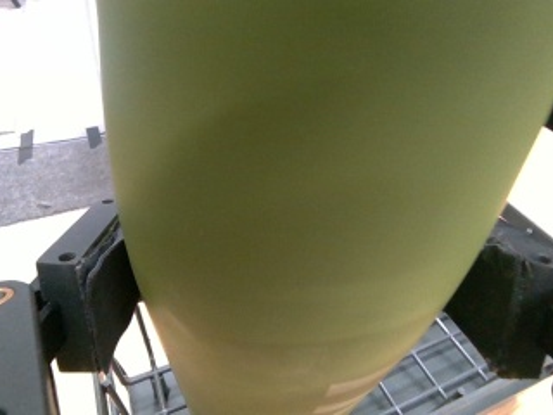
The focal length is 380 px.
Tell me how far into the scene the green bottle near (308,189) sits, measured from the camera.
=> 2.0 in
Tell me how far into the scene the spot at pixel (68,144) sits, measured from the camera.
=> 56.0 in
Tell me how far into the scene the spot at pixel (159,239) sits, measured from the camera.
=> 2.4 in
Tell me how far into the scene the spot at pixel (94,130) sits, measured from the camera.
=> 58.9 in
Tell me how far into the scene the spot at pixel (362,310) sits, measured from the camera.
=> 2.5 in
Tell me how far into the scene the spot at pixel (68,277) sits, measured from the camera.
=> 2.6 in
